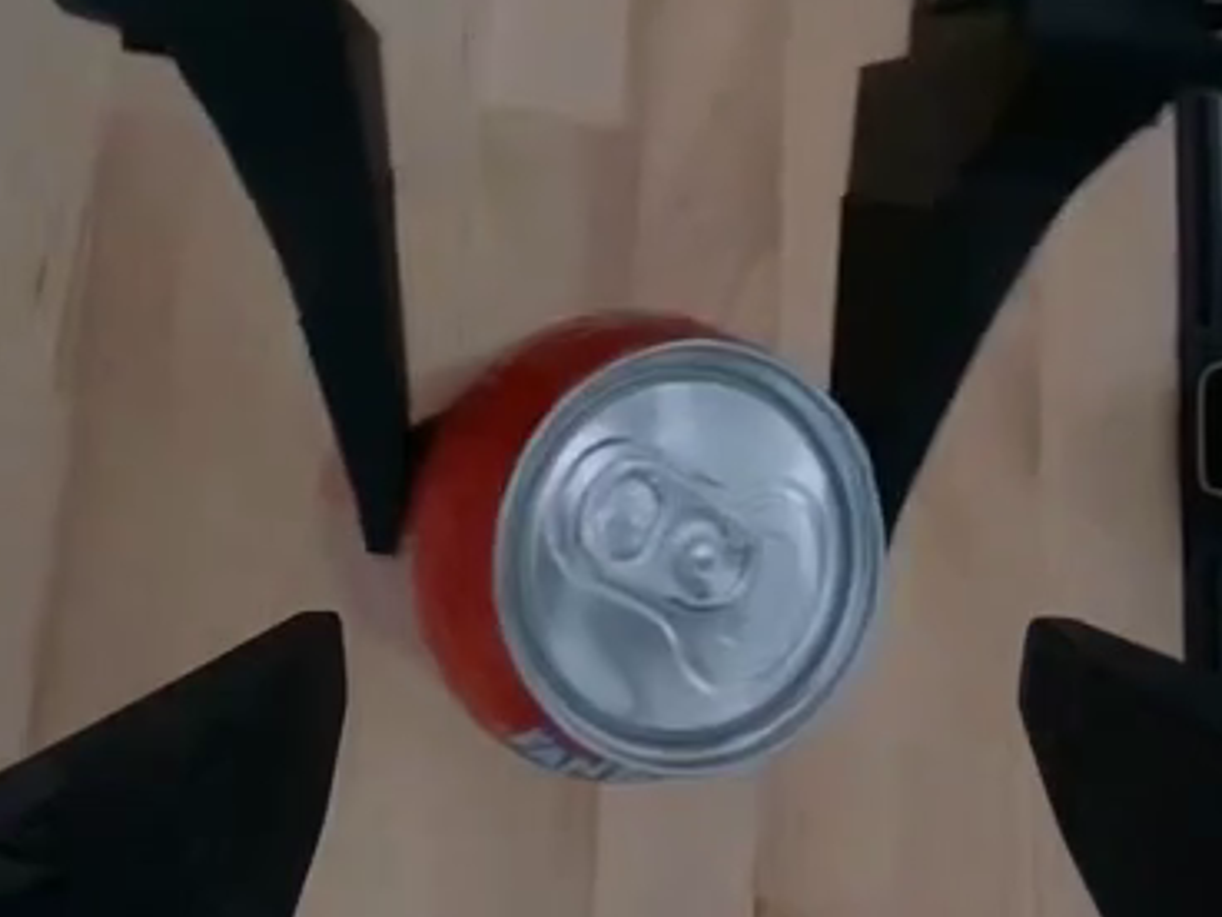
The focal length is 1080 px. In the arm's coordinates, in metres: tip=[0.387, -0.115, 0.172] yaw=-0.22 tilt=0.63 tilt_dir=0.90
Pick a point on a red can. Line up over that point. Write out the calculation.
Red can: pixel (645, 493)
Where the gripper would land: (638, 685)
Error right in the image ≈ 0.000 m
Error up in the image ≈ 0.024 m
Image right, in the arm's axes = (cos(yaw), sin(yaw)) = (cos(-0.22), sin(-0.22)) = (0.976, -0.218)
Image up, in the arm's axes = (-sin(yaw), cos(yaw)) = (0.218, 0.976)
Move = error right × image right + error up × image up = 0.000 × (0.976, -0.218) + 0.024 × (0.218, 0.976) = (0.005, 0.023) m
New position = tip + move = (0.387, -0.115) + (0.005, 0.023) = (0.392, -0.092) m
Distance to move = √(0.005² + 0.023²) = 0.024 m
Lined up to begin with (within 0.02 m)? 0.024 ≥ 0.02, so no
